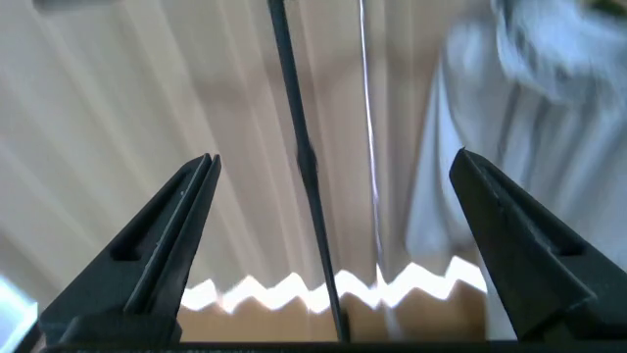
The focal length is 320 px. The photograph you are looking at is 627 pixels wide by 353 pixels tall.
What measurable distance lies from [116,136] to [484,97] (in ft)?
2.81

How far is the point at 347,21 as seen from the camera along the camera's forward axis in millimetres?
632

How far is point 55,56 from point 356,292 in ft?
3.81

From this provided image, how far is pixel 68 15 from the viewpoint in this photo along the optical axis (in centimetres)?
64.8

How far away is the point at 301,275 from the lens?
4.018 ft

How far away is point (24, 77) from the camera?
0.74 meters

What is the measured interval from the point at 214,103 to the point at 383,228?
2.063 ft

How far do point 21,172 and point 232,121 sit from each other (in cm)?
67.6

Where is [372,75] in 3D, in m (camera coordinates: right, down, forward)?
(0.139, -0.225, 0.685)

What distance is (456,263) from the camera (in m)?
1.12

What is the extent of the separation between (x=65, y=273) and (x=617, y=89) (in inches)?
65.14

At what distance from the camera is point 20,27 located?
66.7 cm

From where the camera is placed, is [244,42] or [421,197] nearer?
[244,42]

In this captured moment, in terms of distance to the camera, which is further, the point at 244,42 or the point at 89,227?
the point at 89,227

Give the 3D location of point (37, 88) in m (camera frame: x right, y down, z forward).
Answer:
(-0.647, -0.217, 0.754)

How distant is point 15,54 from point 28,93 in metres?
0.10

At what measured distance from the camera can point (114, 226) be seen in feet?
3.49

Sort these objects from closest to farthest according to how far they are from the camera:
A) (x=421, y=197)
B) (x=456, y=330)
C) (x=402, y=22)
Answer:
1. (x=402, y=22)
2. (x=421, y=197)
3. (x=456, y=330)

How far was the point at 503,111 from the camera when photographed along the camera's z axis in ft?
1.57

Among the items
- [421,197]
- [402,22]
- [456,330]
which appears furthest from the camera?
[456,330]

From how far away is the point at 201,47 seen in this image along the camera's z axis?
677 mm

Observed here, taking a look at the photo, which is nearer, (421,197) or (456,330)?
(421,197)

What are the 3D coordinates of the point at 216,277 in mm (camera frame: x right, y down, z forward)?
(-372, 398, 1280)
